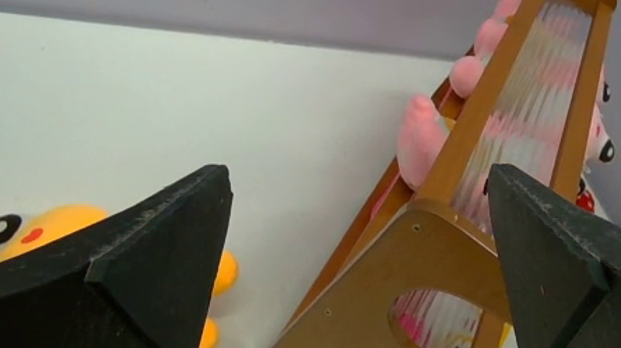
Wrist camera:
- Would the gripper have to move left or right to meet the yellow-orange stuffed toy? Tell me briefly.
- Left, judging by the image.
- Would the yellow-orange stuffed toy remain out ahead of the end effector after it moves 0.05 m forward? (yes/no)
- yes
